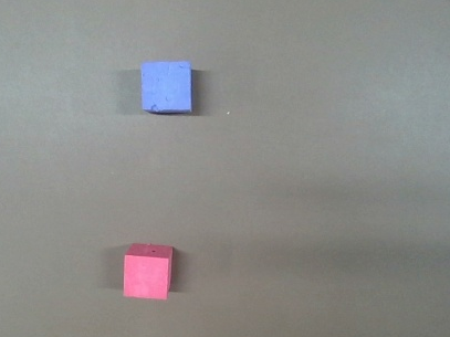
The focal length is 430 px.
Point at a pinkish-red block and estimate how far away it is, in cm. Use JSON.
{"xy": [148, 261], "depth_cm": 57.3}
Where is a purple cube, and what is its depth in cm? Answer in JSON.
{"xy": [166, 79], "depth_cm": 53.0}
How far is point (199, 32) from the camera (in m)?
0.57
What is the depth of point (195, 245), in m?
0.62
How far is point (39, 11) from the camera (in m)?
0.57
